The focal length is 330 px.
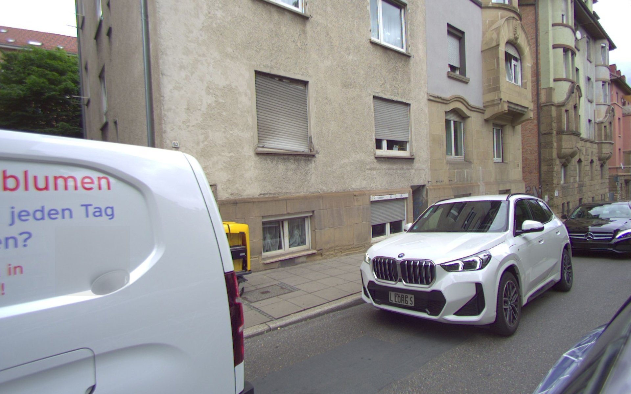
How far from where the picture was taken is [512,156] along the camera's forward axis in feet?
51.6

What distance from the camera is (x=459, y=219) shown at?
19.7 feet

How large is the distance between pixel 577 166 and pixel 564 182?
122 inches

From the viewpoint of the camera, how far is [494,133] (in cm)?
1447

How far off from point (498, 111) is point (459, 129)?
5.88 feet

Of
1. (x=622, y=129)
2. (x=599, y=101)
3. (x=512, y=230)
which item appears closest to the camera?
(x=512, y=230)

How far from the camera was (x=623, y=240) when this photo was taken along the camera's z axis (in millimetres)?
7978

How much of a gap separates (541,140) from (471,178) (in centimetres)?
1106

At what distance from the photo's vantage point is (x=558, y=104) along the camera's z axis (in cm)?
2012

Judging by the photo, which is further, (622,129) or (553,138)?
(622,129)

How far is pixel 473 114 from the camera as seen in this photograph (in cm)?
1324

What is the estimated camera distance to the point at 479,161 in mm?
13534

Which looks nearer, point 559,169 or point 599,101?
point 559,169

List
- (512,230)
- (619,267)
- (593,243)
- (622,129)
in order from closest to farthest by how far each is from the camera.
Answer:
1. (512,230)
2. (619,267)
3. (593,243)
4. (622,129)

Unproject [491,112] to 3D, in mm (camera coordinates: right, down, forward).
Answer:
(7579, -3262, 13753)

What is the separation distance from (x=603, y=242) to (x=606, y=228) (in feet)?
1.14

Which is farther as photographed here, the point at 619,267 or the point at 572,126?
the point at 572,126

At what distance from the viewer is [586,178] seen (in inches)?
967

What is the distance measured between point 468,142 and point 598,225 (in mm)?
5793

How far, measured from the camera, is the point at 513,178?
623 inches

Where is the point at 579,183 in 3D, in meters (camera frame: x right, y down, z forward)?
(19.11, -0.66, 23.21)

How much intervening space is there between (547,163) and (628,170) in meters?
27.1

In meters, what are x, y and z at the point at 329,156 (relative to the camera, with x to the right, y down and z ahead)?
(0.45, -0.89, 8.17)
